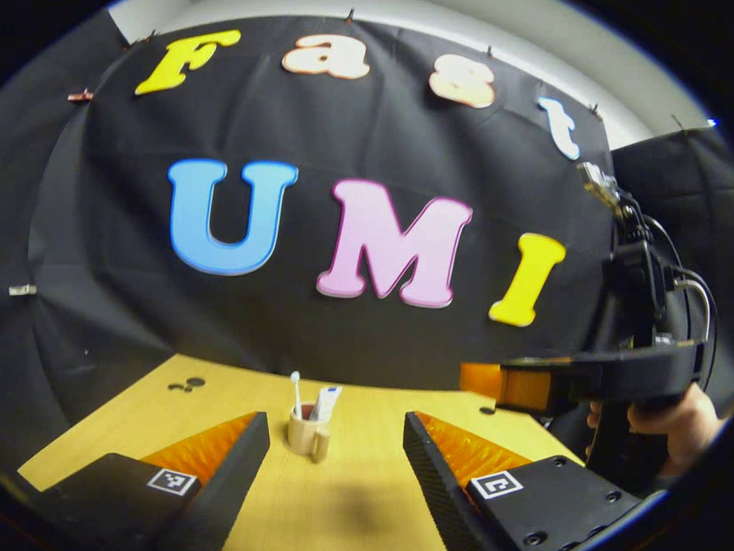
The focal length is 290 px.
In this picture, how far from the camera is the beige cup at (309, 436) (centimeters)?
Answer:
44.8 cm.
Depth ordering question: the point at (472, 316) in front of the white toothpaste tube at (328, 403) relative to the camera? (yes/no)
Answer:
No.
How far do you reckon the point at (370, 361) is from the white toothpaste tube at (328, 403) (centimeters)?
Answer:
29.6 cm.
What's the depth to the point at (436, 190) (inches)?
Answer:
27.4 in.
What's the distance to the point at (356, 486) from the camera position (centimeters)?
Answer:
36.8 cm.
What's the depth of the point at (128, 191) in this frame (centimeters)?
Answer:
53.1 cm.
